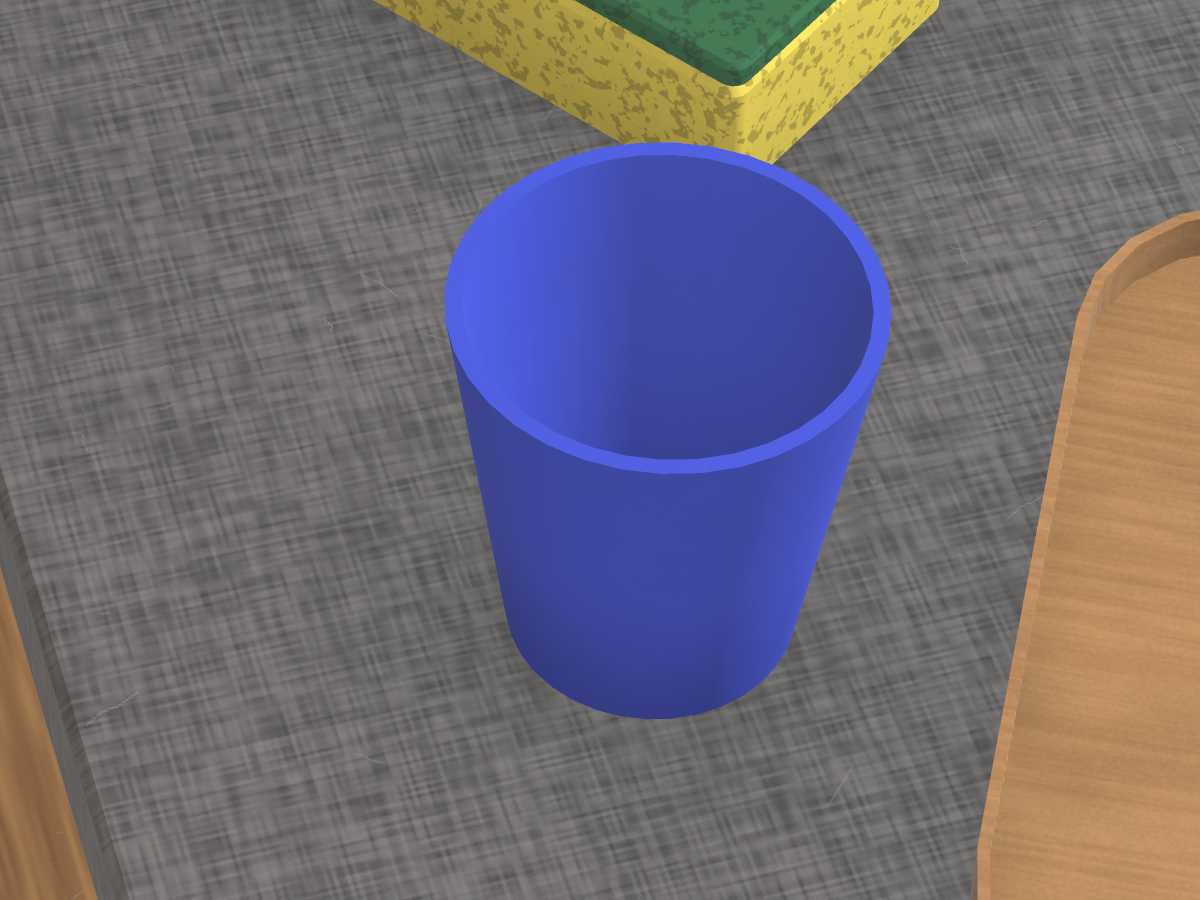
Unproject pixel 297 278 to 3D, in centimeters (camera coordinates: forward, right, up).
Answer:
(91.5, -5.7, 3.2)

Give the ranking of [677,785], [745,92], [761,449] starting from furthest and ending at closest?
[745,92] > [677,785] > [761,449]

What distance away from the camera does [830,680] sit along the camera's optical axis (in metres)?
0.856

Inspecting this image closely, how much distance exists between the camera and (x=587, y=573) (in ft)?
2.667

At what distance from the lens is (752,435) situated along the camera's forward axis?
86.1 cm

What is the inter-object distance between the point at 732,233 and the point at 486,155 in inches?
4.41

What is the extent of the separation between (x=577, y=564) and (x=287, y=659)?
2.75 inches

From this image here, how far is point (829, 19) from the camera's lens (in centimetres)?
92.3

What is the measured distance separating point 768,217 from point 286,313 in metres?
0.118

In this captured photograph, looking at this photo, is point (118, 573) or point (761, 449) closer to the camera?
point (761, 449)

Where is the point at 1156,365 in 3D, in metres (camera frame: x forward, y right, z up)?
(0.903, 0.103, 0.016)

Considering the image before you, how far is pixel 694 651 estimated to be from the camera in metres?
0.831

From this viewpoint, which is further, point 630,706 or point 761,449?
point 630,706

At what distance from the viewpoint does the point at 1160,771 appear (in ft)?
2.761

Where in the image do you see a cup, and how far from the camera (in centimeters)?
(662,364), 85.9 centimeters

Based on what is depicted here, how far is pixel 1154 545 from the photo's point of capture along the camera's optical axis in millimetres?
875

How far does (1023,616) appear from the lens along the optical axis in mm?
850
